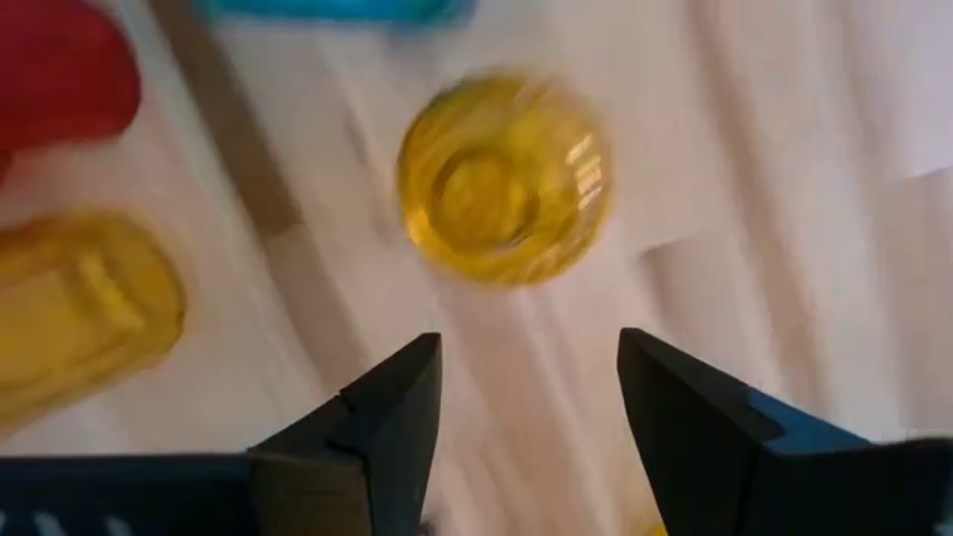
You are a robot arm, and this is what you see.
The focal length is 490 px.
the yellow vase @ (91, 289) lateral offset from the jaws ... left 14 cm
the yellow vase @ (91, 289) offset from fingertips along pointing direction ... 5 cm
